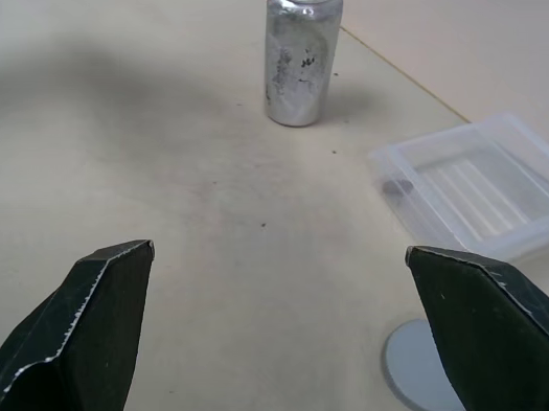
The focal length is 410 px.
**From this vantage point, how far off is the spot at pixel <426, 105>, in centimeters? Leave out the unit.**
36.1

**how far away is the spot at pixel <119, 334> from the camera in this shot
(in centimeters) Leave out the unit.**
7.6

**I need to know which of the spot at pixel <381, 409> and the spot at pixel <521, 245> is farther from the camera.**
spot at pixel <521, 245>

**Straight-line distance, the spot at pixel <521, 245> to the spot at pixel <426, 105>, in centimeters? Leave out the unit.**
15.8

